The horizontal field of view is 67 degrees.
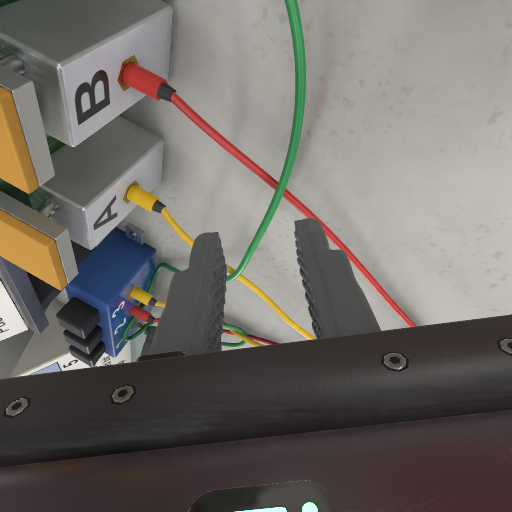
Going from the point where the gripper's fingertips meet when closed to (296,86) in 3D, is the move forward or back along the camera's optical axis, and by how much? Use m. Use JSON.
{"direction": "forward", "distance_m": 0.049}

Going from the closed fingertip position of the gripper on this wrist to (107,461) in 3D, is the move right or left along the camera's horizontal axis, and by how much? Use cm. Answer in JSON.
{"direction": "left", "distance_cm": 2.5}

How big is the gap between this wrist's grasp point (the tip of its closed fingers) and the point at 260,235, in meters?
0.132

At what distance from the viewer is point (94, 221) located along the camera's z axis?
298mm

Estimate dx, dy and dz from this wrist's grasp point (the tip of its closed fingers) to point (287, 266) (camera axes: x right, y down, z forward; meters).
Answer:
(0.031, 0.015, 0.228)

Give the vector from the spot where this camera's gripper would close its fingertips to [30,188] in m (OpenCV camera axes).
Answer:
(-0.124, -0.032, 0.044)

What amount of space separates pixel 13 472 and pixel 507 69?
25.7 centimetres

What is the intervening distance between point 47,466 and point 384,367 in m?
0.058

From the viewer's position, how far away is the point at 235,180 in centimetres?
33.9

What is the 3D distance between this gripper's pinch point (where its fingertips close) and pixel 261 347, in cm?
9.0

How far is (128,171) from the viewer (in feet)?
1.015

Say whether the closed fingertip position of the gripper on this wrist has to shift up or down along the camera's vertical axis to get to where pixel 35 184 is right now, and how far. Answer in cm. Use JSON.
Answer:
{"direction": "up", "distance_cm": 3.5}

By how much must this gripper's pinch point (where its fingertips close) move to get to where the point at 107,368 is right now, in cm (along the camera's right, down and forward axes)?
(-3.2, 2.7, -8.6)

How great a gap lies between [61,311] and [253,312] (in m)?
0.221

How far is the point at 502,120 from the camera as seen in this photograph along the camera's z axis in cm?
21.8

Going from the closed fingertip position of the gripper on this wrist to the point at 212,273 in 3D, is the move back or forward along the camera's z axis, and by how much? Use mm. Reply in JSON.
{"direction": "back", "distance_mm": 33}

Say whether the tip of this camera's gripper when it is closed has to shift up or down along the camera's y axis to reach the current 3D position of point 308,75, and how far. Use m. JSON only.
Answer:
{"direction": "up", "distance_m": 0.112}

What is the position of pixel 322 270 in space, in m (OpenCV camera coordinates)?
(0.021, 0.005, 0.121)

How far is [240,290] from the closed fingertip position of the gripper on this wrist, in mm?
302

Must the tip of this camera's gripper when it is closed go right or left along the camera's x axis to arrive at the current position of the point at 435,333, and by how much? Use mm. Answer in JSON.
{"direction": "right", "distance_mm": 33}
